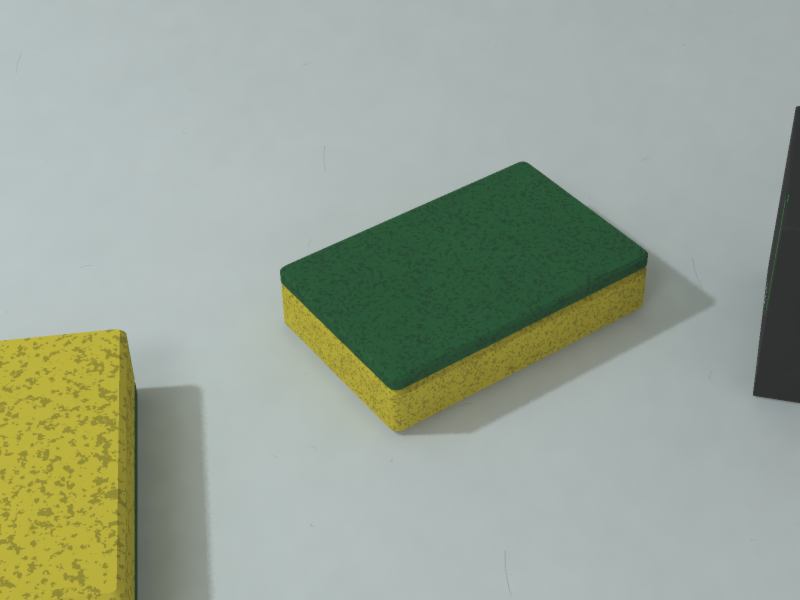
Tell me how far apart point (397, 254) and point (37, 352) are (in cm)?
12.8

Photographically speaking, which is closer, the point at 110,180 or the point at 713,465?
the point at 713,465

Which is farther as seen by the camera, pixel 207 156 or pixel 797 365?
pixel 207 156

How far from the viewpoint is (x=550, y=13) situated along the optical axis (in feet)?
2.339

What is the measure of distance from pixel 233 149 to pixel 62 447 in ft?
0.665

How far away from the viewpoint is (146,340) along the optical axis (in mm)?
546

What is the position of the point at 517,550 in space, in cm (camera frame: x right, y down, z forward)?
(3.6, 7.6, 46.9)

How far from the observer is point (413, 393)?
49.9cm

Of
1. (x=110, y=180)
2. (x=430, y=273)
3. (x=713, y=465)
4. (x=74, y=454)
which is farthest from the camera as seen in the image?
(x=110, y=180)

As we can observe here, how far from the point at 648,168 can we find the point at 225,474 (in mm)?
227

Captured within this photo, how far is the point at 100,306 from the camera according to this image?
56.0cm

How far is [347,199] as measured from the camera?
60.7 centimetres

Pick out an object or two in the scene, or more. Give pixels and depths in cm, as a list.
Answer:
- sponge [461,292]: 52.2 cm

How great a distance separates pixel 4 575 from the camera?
1.404 feet

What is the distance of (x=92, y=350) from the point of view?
0.498 meters

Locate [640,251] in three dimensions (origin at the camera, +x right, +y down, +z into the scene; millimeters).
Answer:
(84, -17, 537)

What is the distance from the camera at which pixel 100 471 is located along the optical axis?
1.501 ft

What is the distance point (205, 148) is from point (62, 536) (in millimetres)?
237
